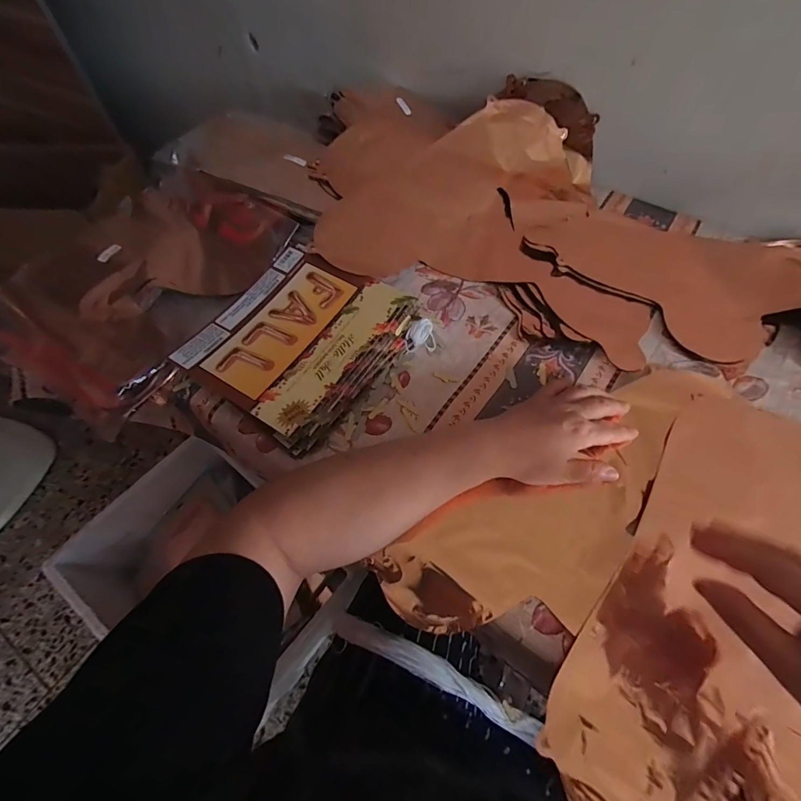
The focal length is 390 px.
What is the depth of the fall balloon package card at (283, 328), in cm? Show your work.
Opposite edges: (330, 263), (214, 390)
Actual size ~ 18.5 cm
Size in the image = sqrt((330 - 214)**2 + (390 - 263)**2) = 172 px
Distance from the camera = focal length * actual size / size in the image = 390 * 18.5 / 172 = 41.9 cm
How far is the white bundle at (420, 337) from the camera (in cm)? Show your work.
Opposite edges: (427, 318), (427, 350)
Actual size ~ 3.5 cm
Size in the image = 350 - 318 = 32 px
Distance from the camera = focal length * actual size / size in the image = 390 * 3.5 / 32 = 42.7 cm
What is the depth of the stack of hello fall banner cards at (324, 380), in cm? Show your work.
Opposite edges: (412, 296), (276, 439)
Actual size ~ 20.5 cm
Size in the image = sqrt((412 - 276)**2 + (439 - 296)**2) = 197 px
Distance from the camera = focal length * actual size / size in the image = 390 * 20.5 / 197 = 40.6 cm
